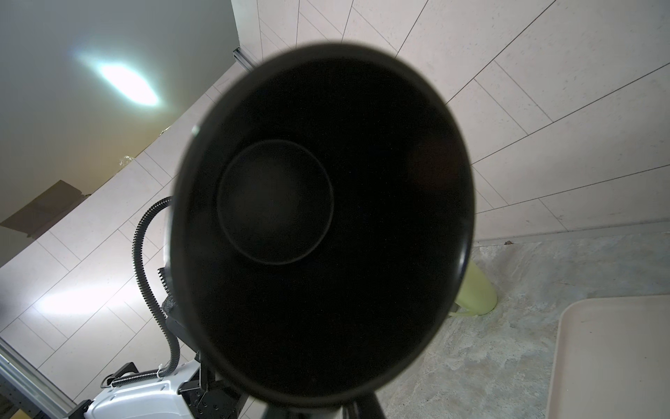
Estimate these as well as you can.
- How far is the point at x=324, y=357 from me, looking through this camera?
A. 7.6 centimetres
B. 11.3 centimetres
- A.
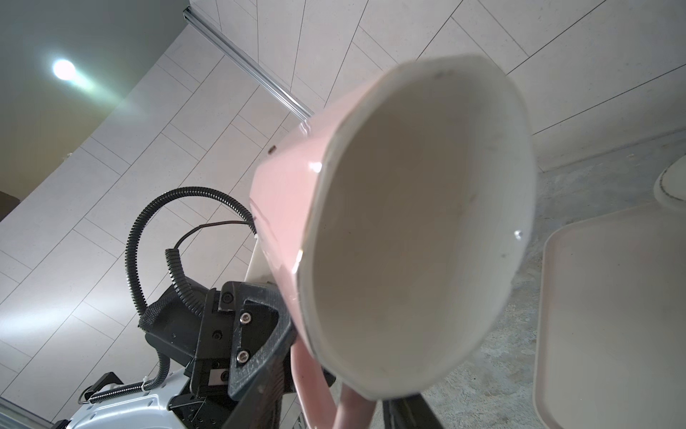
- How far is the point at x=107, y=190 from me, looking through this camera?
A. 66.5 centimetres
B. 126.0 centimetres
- A.
